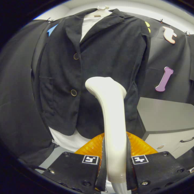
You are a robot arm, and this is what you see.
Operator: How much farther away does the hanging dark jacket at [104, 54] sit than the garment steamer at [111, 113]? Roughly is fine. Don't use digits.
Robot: eleven centimetres
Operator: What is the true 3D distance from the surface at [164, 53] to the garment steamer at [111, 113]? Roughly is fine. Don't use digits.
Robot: eighty-seven centimetres
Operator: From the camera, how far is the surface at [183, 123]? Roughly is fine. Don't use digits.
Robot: eighteen centimetres
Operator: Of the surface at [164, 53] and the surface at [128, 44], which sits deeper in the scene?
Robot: the surface at [164, 53]
